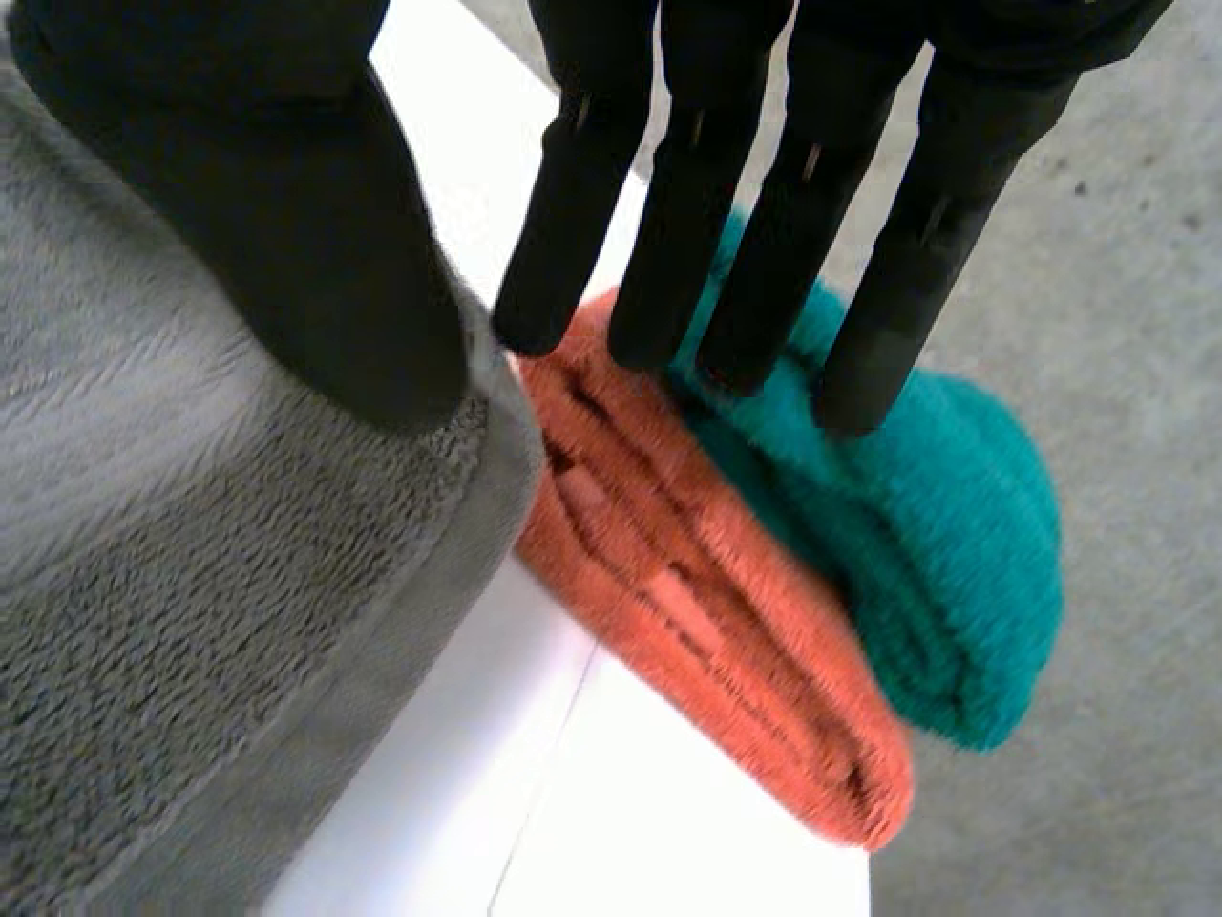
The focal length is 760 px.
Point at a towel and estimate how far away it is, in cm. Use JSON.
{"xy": [638, 535], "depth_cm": 23.5}
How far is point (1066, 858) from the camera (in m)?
0.824
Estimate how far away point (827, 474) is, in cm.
20.1
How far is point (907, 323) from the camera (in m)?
0.127
